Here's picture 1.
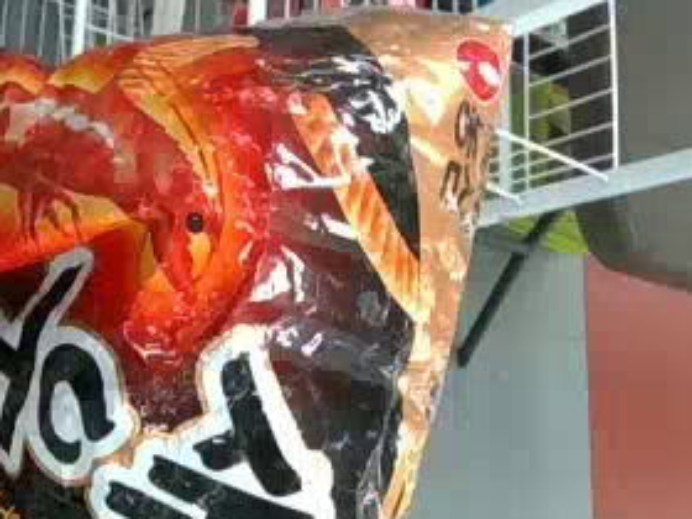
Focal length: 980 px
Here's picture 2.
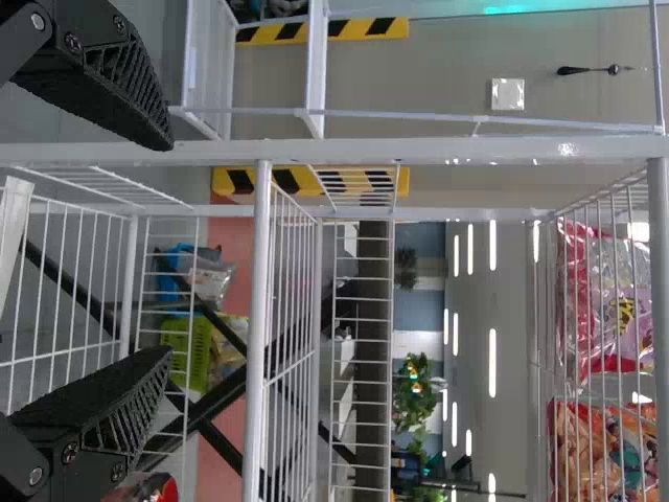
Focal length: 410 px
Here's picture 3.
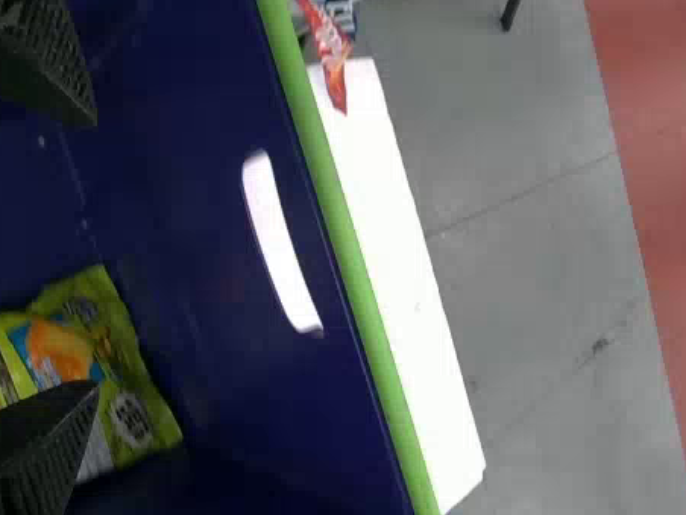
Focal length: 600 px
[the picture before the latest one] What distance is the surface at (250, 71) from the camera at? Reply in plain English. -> Along the camera's viewing axis, the surface at (250, 71) is 1685 mm out.
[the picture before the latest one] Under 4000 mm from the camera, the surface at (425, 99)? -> Yep.
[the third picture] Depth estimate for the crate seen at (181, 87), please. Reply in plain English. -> Relative to the camera, the crate seen at (181, 87) sits at a depth of 362 mm.
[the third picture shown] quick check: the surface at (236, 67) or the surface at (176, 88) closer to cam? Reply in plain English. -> Between the surface at (176, 88) and the surface at (236, 67), the nearer to the camera turns out to be the surface at (236, 67).
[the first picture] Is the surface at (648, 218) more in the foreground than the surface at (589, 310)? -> Yep.
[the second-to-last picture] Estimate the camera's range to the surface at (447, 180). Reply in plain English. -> The camera is separated from the surface at (447, 180) by 1514 mm.
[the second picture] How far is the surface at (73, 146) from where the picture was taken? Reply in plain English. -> The surface at (73, 146) appears at a camera distance of 322 mm.
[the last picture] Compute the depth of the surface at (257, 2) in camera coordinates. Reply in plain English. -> The camera's distance to the surface at (257, 2) comes out to 296 mm.
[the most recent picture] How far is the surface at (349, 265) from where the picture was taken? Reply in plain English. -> The surface at (349, 265) has a depth from the camera of 308 mm.
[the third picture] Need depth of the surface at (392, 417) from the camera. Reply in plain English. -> Measured from the camera, the surface at (392, 417) is 321 mm away.
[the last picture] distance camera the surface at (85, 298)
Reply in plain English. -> From where the picture was taken, the surface at (85, 298) is about 501 mm away.
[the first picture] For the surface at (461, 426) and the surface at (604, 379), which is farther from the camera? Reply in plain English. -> Out of the surface at (461, 426) and the surface at (604, 379), the one further from the camera is the surface at (604, 379).
